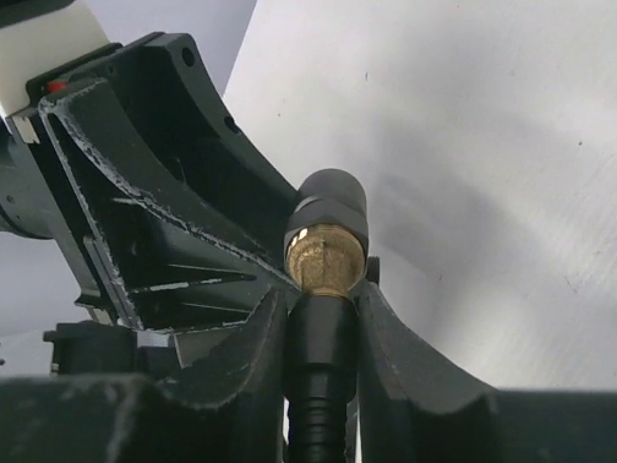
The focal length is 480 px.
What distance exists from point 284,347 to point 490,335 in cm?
15.5

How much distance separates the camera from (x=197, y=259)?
18.5 cm

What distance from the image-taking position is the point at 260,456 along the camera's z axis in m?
0.080

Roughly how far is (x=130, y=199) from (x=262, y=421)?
10.8 centimetres

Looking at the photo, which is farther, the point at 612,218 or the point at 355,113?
the point at 355,113

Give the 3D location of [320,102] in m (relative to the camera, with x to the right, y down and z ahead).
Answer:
(0.011, -0.114, 0.424)

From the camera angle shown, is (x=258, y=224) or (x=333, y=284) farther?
(x=258, y=224)

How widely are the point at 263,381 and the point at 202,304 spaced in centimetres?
11.7

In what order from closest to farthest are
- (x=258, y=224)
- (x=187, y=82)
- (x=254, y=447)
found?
(x=254, y=447) → (x=187, y=82) → (x=258, y=224)

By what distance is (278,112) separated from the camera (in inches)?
19.44

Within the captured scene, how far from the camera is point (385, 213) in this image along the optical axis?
1.060 ft

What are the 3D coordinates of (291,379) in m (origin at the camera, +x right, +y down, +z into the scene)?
(-0.004, 0.036, 0.115)

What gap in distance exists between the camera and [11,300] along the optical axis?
2.361 feet

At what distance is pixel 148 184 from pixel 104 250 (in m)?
0.031

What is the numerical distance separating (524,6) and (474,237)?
13.0cm

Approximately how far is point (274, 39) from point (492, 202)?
37.1 centimetres

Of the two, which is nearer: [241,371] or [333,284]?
[241,371]

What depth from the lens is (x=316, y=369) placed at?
0.373 ft

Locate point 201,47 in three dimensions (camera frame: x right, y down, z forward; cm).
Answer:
(-14.7, -25.3, 66.4)

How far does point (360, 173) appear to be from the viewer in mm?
355

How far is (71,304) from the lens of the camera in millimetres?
759

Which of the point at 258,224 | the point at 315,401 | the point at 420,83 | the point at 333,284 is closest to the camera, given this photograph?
the point at 315,401

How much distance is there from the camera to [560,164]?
0.223m
